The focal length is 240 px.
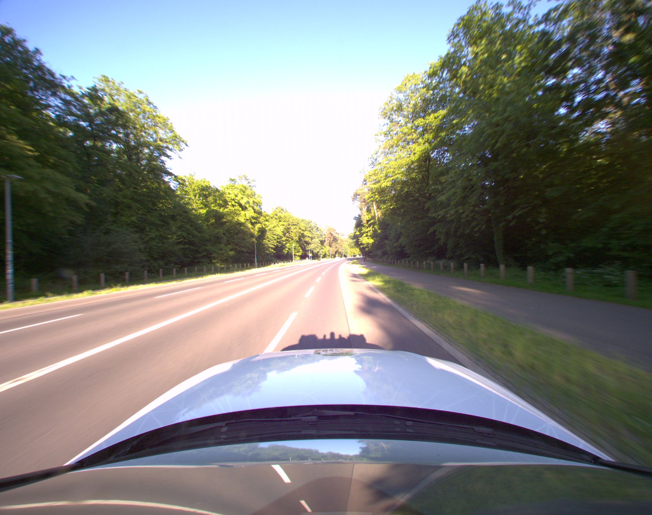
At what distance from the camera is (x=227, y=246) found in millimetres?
38631

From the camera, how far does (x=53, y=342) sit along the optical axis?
4636 millimetres

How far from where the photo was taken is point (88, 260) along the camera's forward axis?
16.0 m

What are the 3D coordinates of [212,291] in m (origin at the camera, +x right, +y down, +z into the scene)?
(-5.51, 1.65, 11.37)

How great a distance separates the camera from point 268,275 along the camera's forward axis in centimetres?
2181

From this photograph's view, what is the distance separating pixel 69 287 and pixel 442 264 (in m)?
25.4

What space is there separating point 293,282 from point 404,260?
19584 millimetres

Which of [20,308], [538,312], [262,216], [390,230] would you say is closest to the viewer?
[538,312]

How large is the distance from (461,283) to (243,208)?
3666 cm

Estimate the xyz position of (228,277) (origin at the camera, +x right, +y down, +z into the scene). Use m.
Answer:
(-8.34, 1.76, 19.93)

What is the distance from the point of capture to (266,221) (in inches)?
1993

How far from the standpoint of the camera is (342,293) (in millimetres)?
10260

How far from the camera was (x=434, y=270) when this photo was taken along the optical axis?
769 inches

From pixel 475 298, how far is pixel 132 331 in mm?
9605

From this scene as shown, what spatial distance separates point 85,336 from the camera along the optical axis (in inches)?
197

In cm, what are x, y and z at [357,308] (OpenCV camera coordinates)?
(80, 155, 728)

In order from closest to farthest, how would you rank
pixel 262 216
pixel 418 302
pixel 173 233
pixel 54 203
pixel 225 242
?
pixel 418 302, pixel 54 203, pixel 173 233, pixel 225 242, pixel 262 216

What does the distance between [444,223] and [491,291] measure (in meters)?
8.19

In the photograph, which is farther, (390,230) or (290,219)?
(290,219)

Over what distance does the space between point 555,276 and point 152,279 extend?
2637 centimetres

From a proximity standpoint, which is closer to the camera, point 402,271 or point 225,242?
point 402,271

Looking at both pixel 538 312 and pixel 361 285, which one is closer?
pixel 538 312

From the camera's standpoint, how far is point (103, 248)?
17924 mm
